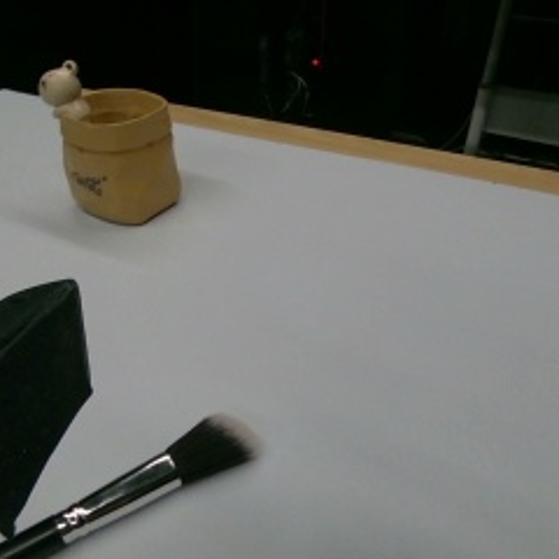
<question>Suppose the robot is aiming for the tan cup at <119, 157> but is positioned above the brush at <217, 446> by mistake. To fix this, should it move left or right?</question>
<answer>Left</answer>
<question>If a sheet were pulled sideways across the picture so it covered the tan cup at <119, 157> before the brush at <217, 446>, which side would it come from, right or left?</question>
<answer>Left</answer>
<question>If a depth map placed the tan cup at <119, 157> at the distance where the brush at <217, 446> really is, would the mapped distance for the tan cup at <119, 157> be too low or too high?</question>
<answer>Too low</answer>
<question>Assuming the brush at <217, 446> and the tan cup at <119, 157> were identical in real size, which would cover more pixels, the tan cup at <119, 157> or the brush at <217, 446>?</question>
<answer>The brush</answer>
